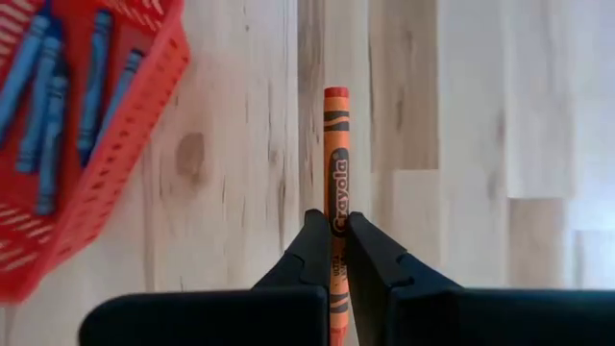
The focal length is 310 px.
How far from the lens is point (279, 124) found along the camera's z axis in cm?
19.1

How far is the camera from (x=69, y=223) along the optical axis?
0.135 metres

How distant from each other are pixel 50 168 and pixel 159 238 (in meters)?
0.073

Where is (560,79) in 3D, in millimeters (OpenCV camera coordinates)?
(159, -60, 198)

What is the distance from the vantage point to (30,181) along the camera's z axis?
7.10 inches

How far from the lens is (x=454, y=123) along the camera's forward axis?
19.5 cm

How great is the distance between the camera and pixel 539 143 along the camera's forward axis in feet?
0.648

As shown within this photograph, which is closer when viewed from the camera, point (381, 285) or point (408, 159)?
point (381, 285)

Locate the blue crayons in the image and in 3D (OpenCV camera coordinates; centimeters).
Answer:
(43, 106), at (-15.4, -3.8, 17.5)

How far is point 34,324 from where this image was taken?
0.185 m

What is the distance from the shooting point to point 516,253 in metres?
0.197

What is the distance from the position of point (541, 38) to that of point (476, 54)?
0.044m

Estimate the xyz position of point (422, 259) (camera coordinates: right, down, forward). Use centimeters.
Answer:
(6.8, 5.4, 19.5)

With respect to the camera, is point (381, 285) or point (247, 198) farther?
point (247, 198)

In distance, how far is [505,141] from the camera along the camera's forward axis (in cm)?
19.7

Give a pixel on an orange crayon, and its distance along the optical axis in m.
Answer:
(335, 164), 0.096 m

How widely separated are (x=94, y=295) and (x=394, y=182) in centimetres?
19.6

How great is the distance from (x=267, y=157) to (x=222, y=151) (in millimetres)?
28
